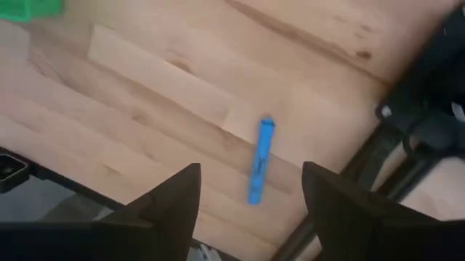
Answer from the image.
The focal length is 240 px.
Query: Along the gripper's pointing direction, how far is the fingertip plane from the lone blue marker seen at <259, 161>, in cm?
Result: Roughly 17.1 cm
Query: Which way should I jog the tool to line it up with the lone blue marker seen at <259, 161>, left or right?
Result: Right
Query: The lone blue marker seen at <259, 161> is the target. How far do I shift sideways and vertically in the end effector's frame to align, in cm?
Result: 2.7 cm right; 8.4 cm down
